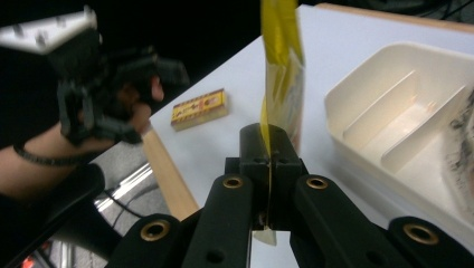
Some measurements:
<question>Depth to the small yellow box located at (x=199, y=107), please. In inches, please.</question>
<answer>19.4</answer>
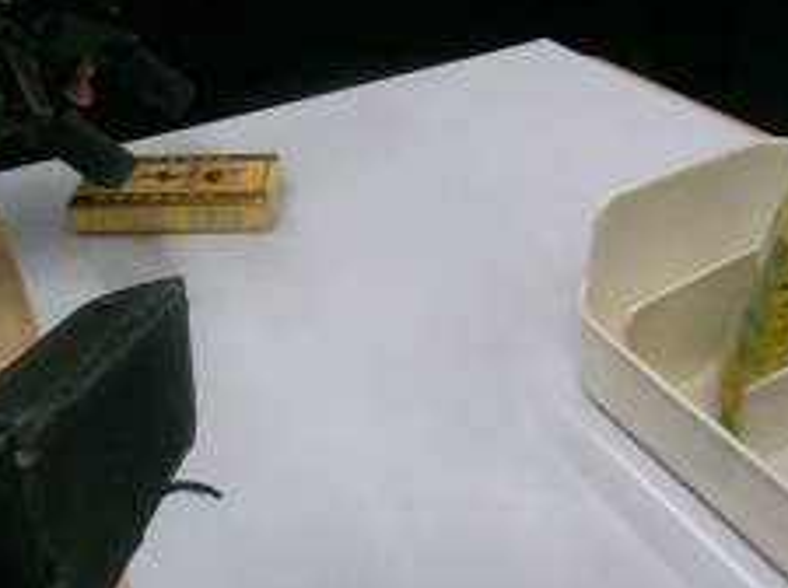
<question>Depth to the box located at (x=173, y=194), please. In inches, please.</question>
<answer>18.1</answer>
